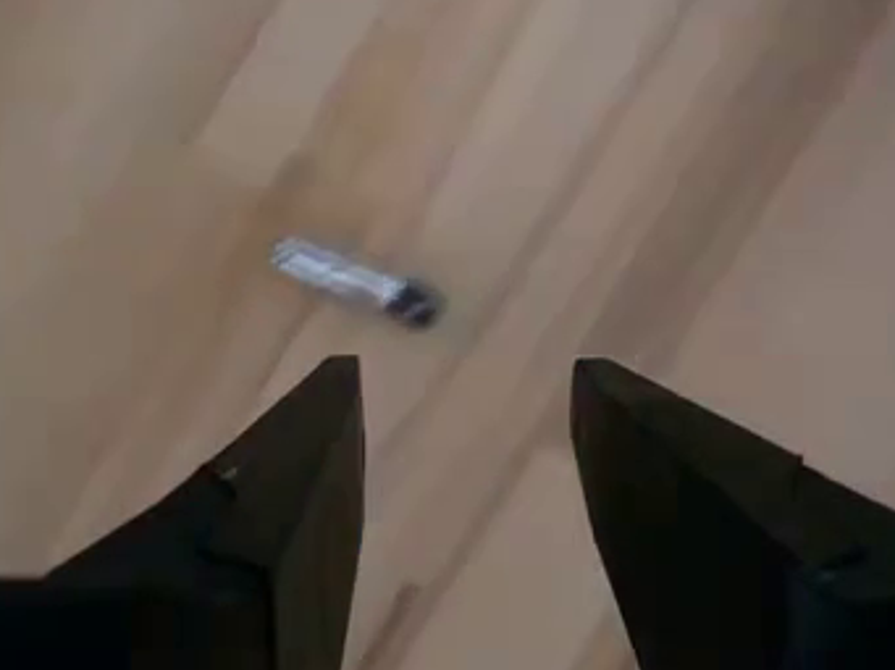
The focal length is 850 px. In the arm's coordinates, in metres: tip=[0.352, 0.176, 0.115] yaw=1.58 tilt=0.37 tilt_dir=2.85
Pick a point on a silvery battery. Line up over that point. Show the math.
Silvery battery: pixel (355, 279)
Spot straight below the gripper: (380, 324)
Gap right in the picture ≈ -0.007 m
Gap up in the picture ≈ 0.012 m
Picture right, in the arm's axes = (cos(yaw), sin(yaw)) = (cos(1.58), sin(1.58)) = (-0.009, 1.000)
Picture up, in the arm's axes = (-sin(yaw), cos(yaw)) = (-1.000, -0.009)
Move = gap right × picture right + gap up × picture up = -0.007 × (-0.009, 1.000) + 0.012 × (-1.000, -0.009) = (-0.012, -0.007) m
New position = tip + move = (0.352, 0.176) + (-0.012, -0.007) = (0.340, 0.169) m
Length of the move = √((-0.012)² + (-0.007)²) = 0.014 m
Lined up before the move (within 0.02 m)? 0.014 < 0.02, so yes
